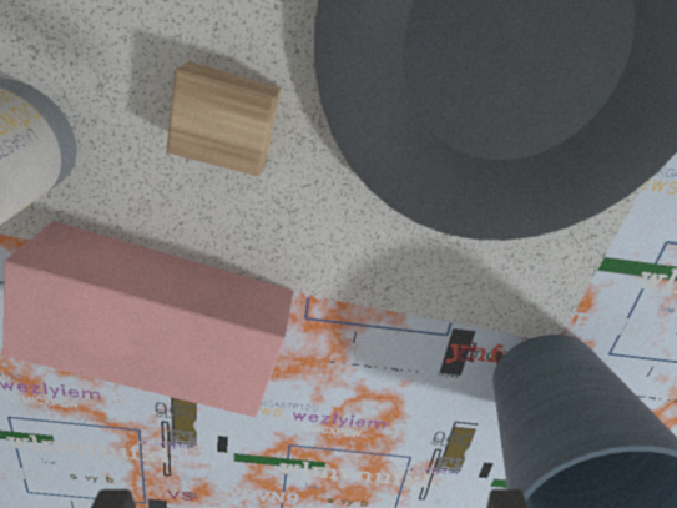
> Depth estimate for the block at pixel x=221, y=117, please.
~20.9 centimetres.
> Estimate the camera's range to the plate at pixel x=520, y=76.
~21.6 centimetres.
> Estimate the distance that separates the box at pixel x=142, y=318 and the plate at pixel x=520, y=76.
~20.5 centimetres.
> what is distance of the box at pixel x=142, y=318 to the camera
~23.6 centimetres.
> Compare the depth of the cup at pixel x=584, y=421 and the spot at pixel x=637, y=348. Which is farther?
The spot at pixel x=637, y=348.
> What's the distance from my viewpoint to the spot at pixel x=211, y=363?
~24.8 centimetres.
> For this image, determine the depth of the spot at pixel x=610, y=75.
~21.5 centimetres.
